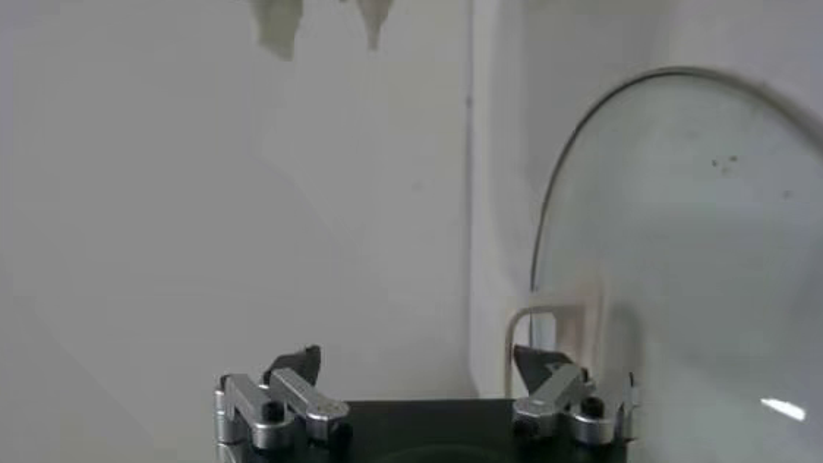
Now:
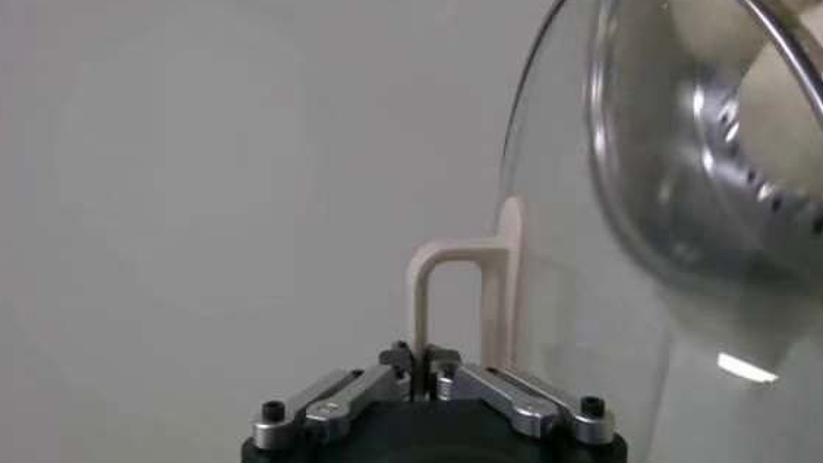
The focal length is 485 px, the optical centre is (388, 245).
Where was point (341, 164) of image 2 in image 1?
[146, 69]
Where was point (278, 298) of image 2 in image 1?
[109, 203]
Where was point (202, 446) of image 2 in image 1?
[57, 359]
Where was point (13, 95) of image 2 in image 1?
out of view
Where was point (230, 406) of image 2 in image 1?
[78, 316]
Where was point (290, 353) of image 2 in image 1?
[128, 256]
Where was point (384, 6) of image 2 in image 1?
out of view
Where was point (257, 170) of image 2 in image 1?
[69, 81]
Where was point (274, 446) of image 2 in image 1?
on the gripper
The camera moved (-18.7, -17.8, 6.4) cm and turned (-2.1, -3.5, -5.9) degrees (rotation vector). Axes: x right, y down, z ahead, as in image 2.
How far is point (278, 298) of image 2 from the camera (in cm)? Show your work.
In image 1: (109, 203)
Lens distortion: small
Corrected for the turn = (109, 203) rotated by (2.1, 3.5, 5.9) degrees = (152, 160)
Disparity in y = 160 - 298 = -138 px
Pixels from centre = 160 - 245 = -85 px
Depth = (focal length × move down - pixels from centre × move ahead) / disparity = (485 × (-17.8) - (-85) × 6.4) / (-138) = (-8633 - (-544)) / (-138) = -8089 / (-138) = 58.6 cm
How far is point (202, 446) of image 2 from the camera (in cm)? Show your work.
In image 1: (57, 359)
Lens distortion: small
Corrected for the turn = (57, 359) rotated by (2.1, 3.5, 5.9) degrees = (92, 305)
Disparity in y = 305 - 446 = -141 px
Pixels from centre = 305 - 245 = 60 px
Depth = (focal length × move down - pixels from centre × move ahead) / disparity = (485 × (-17.8) - 60 × 6.4) / (-141) = (-8633 - 384) / (-141) = -9017 / (-141) = 64.0 cm
